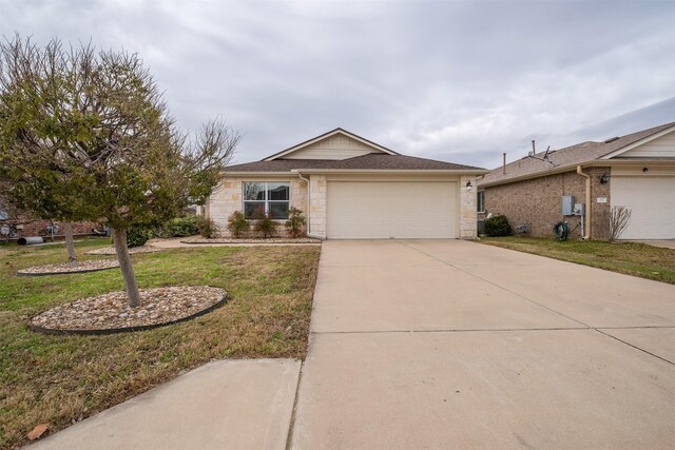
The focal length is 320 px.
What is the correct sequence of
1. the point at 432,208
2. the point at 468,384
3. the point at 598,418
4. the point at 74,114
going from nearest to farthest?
the point at 598,418, the point at 468,384, the point at 74,114, the point at 432,208

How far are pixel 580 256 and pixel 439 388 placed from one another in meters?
8.69

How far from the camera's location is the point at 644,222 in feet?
41.2

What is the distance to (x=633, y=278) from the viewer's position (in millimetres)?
5988

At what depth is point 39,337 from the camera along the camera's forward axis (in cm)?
334

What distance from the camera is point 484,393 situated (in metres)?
2.30

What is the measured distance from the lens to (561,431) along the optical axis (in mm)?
1905

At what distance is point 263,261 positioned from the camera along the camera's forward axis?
25.7 feet

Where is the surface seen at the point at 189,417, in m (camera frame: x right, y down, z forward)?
(-0.94, 1.23, 2.03)

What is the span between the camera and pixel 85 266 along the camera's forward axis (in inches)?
296

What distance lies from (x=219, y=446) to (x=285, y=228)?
39.0 ft

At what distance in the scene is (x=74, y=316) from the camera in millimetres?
3957

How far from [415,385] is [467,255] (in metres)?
7.07

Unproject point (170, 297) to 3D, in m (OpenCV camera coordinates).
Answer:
(-2.48, 1.08, 4.73)

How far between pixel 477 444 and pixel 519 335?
6.32 feet

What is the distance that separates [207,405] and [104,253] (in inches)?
374

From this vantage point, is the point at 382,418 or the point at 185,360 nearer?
the point at 382,418

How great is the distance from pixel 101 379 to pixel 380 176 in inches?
459

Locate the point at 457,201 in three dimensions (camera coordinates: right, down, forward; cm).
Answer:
(497, -96, 1323)

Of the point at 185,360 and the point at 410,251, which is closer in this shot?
the point at 185,360

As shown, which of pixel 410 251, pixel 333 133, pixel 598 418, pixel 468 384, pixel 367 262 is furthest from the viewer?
pixel 333 133

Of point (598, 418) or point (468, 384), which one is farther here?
point (468, 384)

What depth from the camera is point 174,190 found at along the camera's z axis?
12.4 feet
